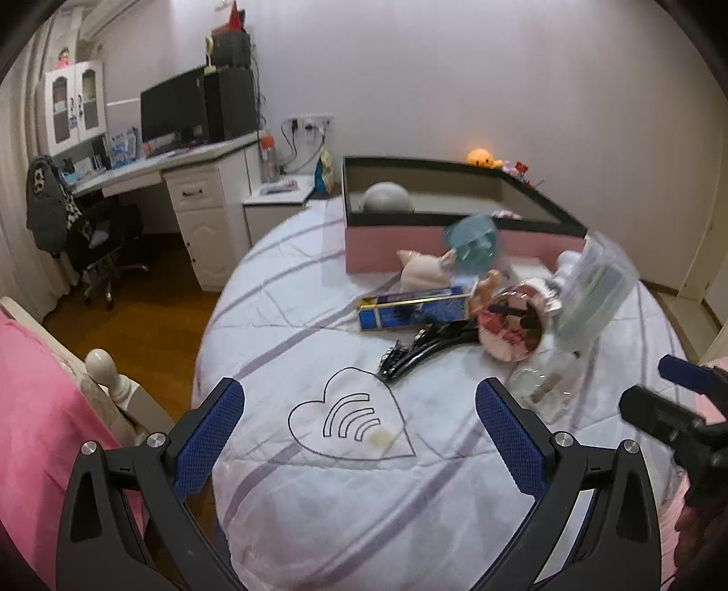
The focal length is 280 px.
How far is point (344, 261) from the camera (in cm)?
26.4
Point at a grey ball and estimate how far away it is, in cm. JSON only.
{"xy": [382, 197], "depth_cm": 23.5}
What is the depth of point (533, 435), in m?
0.065
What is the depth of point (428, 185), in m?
0.421
